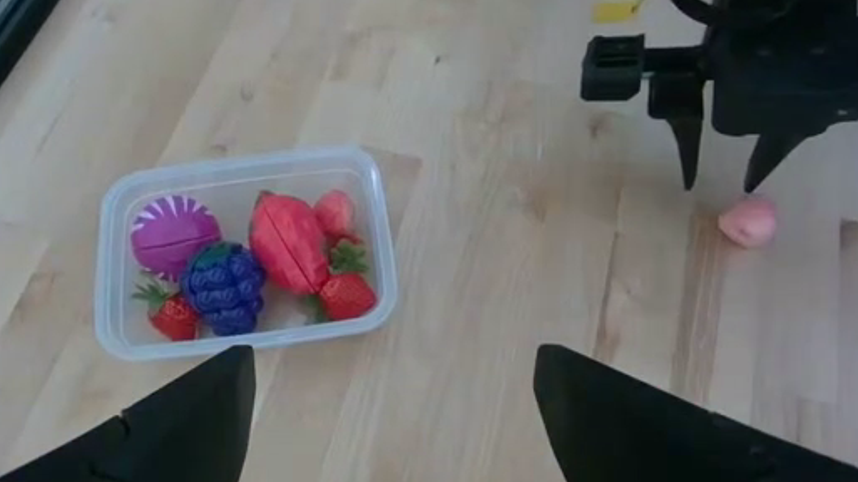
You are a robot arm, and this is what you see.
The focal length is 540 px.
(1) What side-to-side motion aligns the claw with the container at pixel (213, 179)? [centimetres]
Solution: Approximately 9.8 cm left.
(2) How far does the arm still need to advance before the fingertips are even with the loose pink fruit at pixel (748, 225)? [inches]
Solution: The loose pink fruit at pixel (748, 225): 9.9 in.
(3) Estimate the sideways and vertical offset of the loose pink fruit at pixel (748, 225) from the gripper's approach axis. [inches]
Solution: Move 10.0 in right and 1.3 in down.
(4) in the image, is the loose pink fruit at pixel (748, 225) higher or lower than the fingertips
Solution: In the image, the loose pink fruit at pixel (748, 225) appears higher than the fingertips.
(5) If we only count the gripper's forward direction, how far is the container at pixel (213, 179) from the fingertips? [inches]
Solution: 9.8 in.
